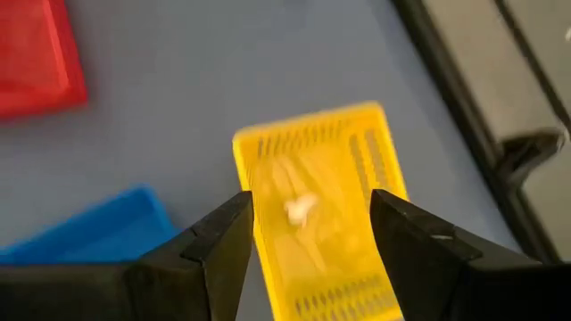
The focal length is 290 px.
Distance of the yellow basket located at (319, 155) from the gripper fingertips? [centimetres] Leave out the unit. 15.6
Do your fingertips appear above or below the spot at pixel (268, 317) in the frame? above
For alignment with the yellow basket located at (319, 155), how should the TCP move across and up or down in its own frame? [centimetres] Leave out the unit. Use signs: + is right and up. [2.2, -3.4]
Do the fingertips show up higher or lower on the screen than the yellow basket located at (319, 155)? lower
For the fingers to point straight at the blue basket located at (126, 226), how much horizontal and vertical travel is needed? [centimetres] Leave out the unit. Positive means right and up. [-13.6, -7.6]
